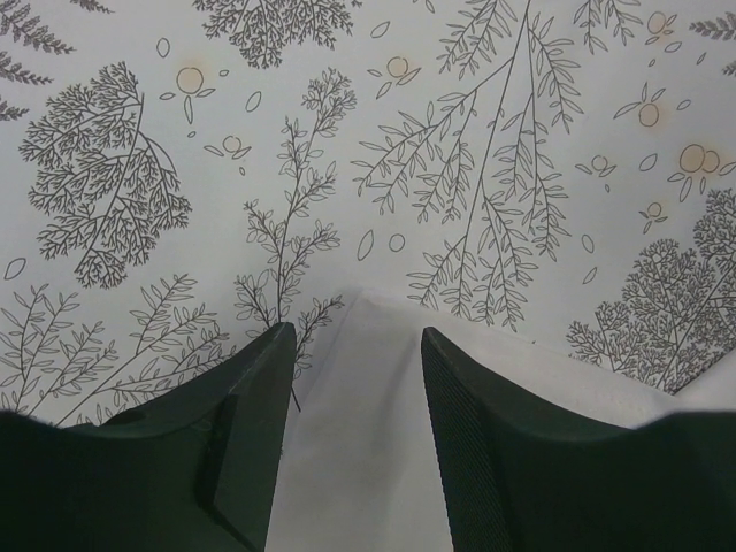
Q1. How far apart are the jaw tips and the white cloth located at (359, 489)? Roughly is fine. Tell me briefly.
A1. The white cloth located at (359, 489) is located 6 cm from the end effector's fingertips.

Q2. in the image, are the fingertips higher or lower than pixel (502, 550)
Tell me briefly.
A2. In the image, the fingertips appear higher than pixel (502, 550).

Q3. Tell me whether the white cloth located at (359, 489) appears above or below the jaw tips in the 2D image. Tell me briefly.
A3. The white cloth located at (359, 489) appears below the jaw tips in the 2D image.

